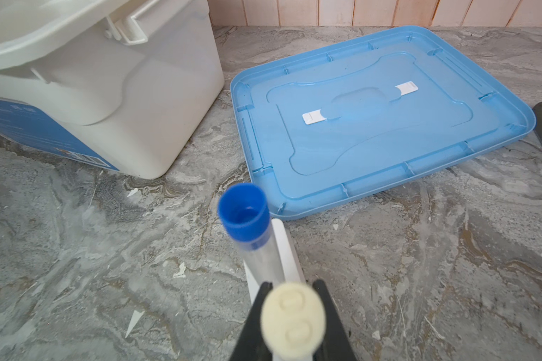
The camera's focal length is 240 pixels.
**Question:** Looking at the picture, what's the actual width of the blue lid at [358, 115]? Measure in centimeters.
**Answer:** 34.0

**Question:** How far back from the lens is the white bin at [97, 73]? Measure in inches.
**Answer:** 7.1

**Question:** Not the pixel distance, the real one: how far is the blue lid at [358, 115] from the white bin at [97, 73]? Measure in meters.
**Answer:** 0.270

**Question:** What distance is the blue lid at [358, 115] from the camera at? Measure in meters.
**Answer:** 0.311

